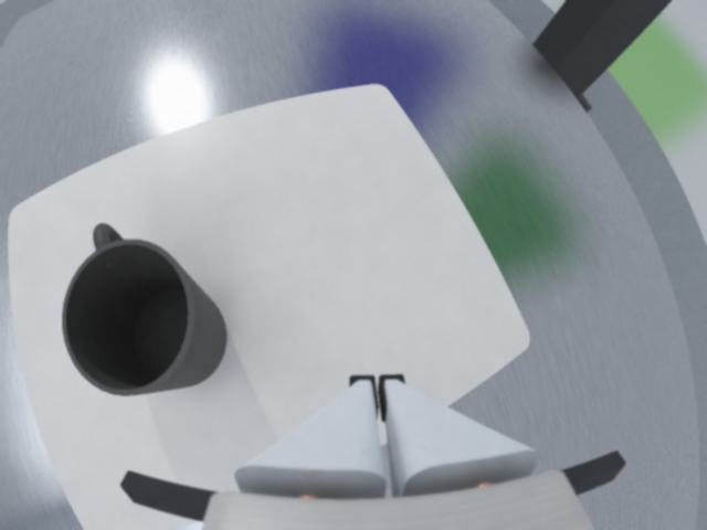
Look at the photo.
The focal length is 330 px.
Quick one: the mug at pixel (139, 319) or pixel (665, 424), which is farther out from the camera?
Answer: That would be pixel (665, 424).
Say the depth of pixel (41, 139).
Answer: 8.9 inches, roughly.
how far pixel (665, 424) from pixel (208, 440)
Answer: 23.6 inches or so.
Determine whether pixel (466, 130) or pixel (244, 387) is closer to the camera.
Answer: I'd say pixel (244, 387).
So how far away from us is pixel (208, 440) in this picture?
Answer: 7.6 inches.
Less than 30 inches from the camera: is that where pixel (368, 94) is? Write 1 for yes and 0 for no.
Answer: 1
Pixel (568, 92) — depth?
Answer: Pixel (568, 92) sits about 18.3 inches away.
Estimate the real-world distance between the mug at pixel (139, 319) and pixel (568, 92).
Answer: Just about 28.6 inches.
